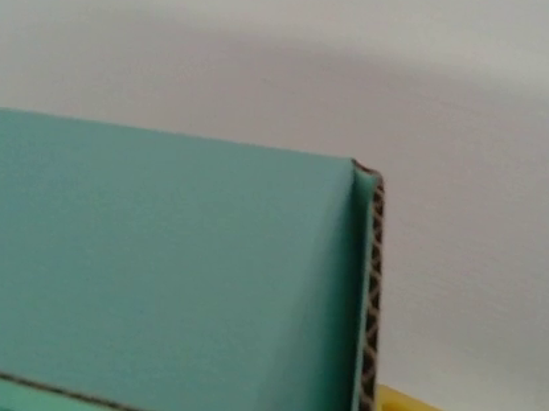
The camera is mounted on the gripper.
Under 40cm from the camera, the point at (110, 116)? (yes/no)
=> Yes.
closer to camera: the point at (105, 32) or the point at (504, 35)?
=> point at (504, 35)
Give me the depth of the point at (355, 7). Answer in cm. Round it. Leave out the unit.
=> 27
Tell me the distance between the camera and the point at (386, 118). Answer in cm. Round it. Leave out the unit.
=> 25
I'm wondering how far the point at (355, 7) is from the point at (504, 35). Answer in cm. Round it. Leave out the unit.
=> 8
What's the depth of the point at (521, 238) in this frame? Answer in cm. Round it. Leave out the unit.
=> 21
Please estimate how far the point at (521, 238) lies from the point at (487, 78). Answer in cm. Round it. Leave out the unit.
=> 8
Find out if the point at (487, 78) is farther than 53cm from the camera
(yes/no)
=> No.
